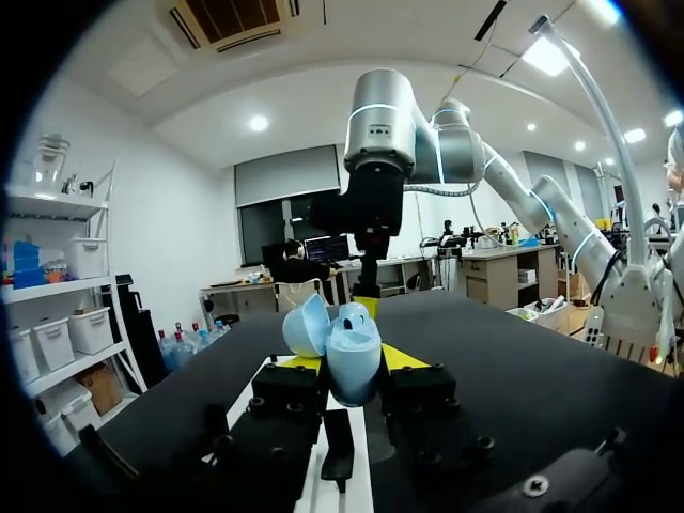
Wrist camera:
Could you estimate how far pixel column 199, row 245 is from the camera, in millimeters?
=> 2326
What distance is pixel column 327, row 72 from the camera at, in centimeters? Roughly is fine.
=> 140
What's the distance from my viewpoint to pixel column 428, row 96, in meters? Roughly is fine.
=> 1.79
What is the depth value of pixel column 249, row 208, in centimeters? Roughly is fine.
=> 304
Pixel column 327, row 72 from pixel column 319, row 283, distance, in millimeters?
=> 1862
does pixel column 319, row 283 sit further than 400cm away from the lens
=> No.
